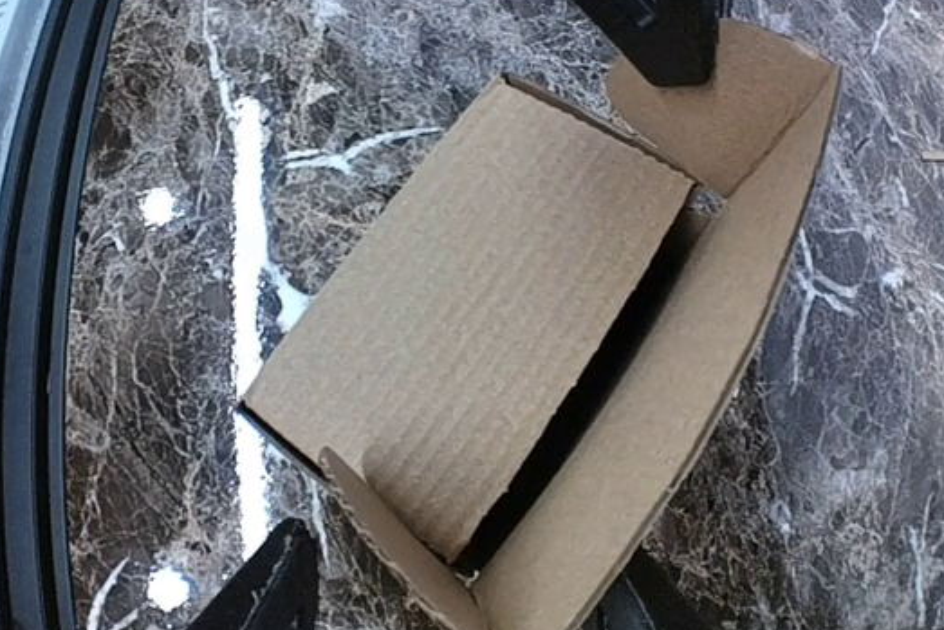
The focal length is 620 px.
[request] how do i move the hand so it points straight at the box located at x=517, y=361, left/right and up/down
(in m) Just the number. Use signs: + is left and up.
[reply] [-0.013, 0.009]
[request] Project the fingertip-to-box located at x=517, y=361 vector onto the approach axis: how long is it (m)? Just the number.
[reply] 0.040
